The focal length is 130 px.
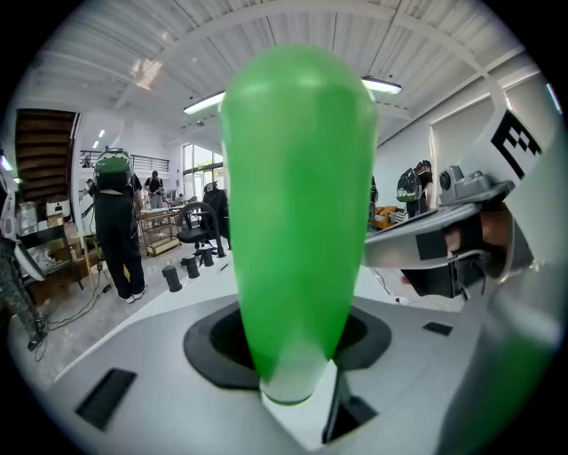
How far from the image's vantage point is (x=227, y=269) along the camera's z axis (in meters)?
0.596

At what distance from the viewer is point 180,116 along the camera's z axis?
6.831 feet

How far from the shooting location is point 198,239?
4.986 ft

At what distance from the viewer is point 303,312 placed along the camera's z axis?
5.4 cm

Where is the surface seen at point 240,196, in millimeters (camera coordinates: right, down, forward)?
(-18, -12, 55)

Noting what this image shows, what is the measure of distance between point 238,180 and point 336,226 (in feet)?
0.150

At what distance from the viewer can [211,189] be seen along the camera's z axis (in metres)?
1.808

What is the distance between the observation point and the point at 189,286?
394mm

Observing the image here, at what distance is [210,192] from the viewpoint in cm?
180.9

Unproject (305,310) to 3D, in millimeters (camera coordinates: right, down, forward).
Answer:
(10, 38, 54)

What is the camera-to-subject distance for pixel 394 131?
249.2cm

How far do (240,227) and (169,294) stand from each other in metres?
0.510
